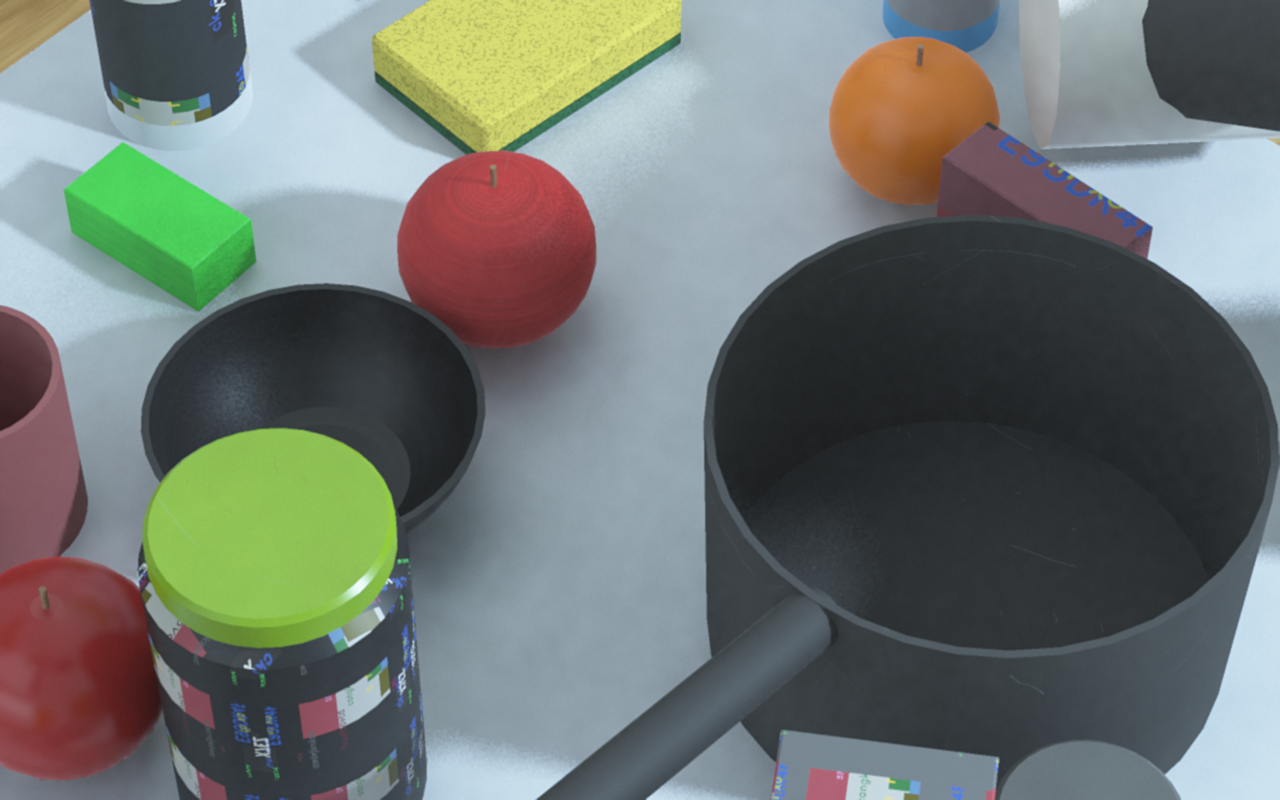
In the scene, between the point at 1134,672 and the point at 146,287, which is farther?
the point at 146,287

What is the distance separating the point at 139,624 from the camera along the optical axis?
1.175m

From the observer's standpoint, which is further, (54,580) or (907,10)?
(907,10)

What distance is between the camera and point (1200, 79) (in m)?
1.281

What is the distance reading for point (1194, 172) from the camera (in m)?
1.402

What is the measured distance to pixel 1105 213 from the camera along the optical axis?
1.289m

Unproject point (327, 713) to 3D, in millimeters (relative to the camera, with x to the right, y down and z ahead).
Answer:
(-103, 103, 1100)

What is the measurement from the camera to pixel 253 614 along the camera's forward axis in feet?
3.489

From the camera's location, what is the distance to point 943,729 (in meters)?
1.137

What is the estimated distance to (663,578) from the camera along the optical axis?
4.149 ft

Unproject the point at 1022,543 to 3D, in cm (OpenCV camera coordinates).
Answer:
(14.5, 5.5, 127.1)

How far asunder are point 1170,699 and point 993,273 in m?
0.182

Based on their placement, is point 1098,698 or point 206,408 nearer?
point 1098,698

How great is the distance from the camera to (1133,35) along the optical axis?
1.307 metres

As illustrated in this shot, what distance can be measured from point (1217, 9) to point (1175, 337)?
0.133 metres

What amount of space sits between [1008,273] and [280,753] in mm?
333

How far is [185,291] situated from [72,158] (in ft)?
0.330
